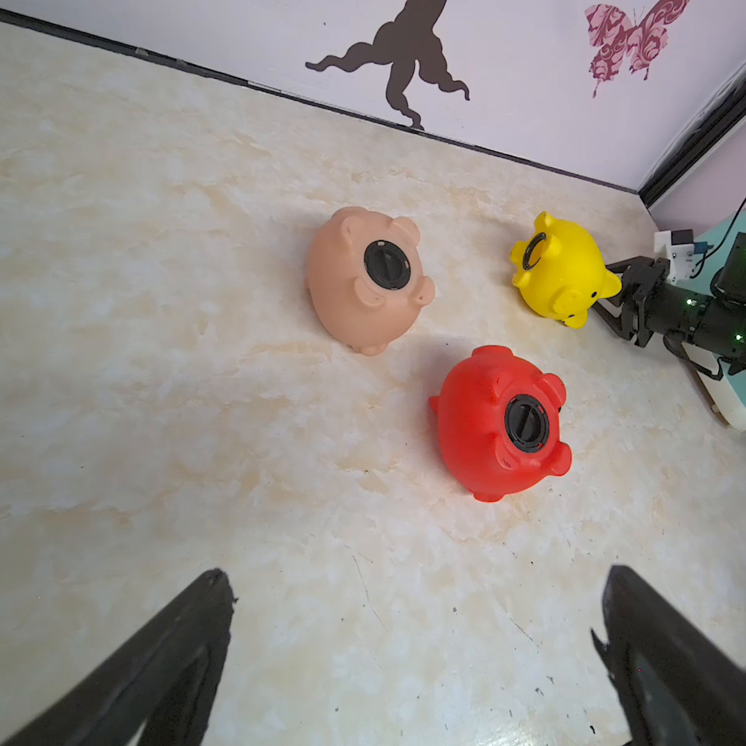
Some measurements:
1. Please estimate how far the yellow piggy bank at 564,278 lies ahead of the gripper tips along its pointing axis.
39.0 cm.
2. My fingers vs the peach-pink piggy bank at 368,286: how far apart, left to right?
Left 3.5 cm.
3. The distance from the gripper fingertips to the red piggy bank at 497,405 is what?
23.6 cm.
4. Is the yellow piggy bank at 564,278 on the gripper's right or left side?
Right.
5. Measured only along the gripper's pointing direction, how far away from the fingertips is the peach-pink piggy bank at 368,286?
25.9 cm.
